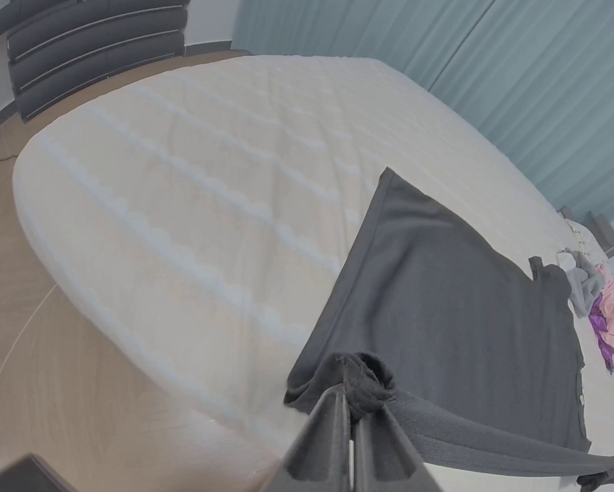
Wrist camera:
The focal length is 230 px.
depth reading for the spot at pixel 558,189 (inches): 40.4
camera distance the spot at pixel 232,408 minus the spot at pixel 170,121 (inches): -5.2
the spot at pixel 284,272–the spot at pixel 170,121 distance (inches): 10.2
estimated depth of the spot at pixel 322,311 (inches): 7.4
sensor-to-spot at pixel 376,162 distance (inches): 13.8
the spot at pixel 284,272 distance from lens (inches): 7.9
